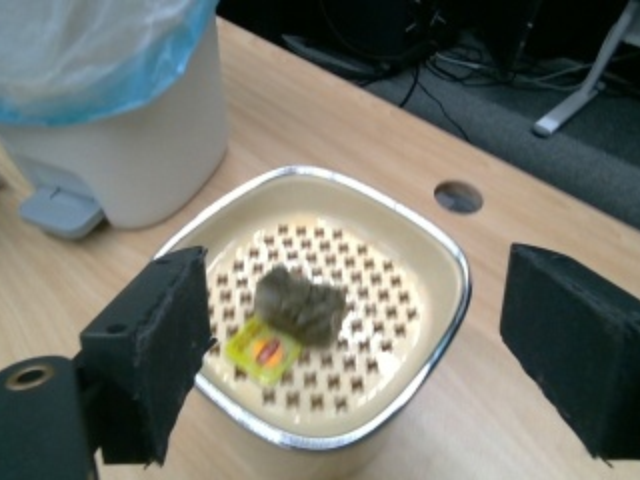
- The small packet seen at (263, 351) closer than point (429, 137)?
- Yes.
